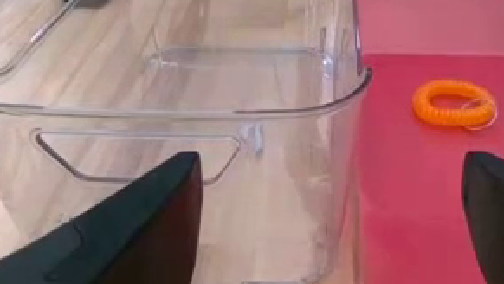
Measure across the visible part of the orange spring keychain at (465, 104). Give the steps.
True size ≈ 5.3 cm
Opposite edges: (412, 99), (495, 108)
Size in pixels = √((495 - 412)² + (108 - 99)²) = 83 px
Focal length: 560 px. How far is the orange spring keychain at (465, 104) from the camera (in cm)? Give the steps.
Depth = focal length · true size / size in pixels = 560 · 5.3 / 83 = 35.8 cm
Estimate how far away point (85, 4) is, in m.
0.55
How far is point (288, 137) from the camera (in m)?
0.20
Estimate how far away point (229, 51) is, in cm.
46.4
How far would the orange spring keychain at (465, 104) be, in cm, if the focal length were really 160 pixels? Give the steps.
Depth = focal length · true size / size in pixels = 160 · 5.3 / 83 = 10.2 cm
